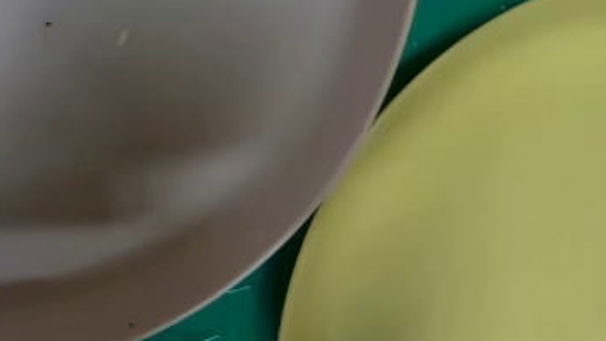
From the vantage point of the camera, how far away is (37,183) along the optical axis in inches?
5.08

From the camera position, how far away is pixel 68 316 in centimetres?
12.3

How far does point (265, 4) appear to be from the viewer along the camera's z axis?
0.122m

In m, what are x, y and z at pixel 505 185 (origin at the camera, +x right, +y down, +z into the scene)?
(0.054, 0.004, 0.144)

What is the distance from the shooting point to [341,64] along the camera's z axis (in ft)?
0.394

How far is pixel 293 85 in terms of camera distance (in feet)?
0.407

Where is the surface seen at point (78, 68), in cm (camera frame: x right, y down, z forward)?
(-4.7, -2.1, 12.6)

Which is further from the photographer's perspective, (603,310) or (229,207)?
(603,310)

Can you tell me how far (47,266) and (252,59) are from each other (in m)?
0.065

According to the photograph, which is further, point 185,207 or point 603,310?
point 603,310

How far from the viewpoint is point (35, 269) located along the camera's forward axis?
0.425 ft

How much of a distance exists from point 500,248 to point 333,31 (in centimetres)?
7.4

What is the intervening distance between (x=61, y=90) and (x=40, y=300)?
4.6 centimetres

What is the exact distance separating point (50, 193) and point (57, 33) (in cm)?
3.4

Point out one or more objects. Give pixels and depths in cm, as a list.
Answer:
- yellow-rimmed plate [568,223]: 14.8 cm
- white plate [71,117]: 12.8 cm

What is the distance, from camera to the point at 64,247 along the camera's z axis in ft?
0.426

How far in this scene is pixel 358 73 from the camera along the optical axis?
0.118m
